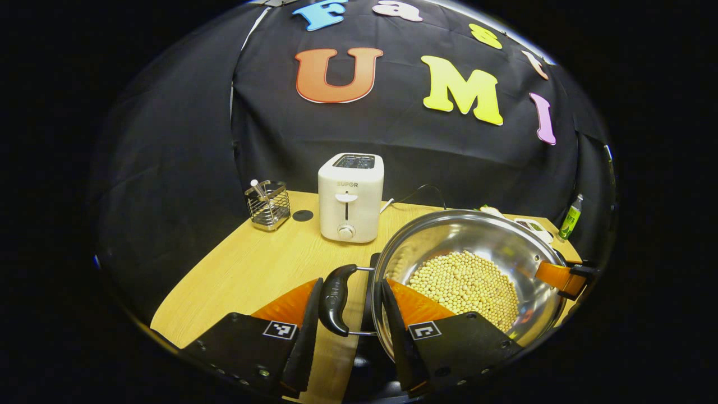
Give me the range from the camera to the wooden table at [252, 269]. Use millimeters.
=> Approximately 245 mm.
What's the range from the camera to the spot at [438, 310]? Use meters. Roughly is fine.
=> Depth: 0.08 m.
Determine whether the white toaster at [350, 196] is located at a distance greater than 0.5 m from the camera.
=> Nope
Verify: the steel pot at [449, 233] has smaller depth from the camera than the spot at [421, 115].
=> Yep
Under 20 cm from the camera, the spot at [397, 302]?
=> Yep
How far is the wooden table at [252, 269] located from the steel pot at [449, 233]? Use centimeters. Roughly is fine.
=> It's about 31 cm.
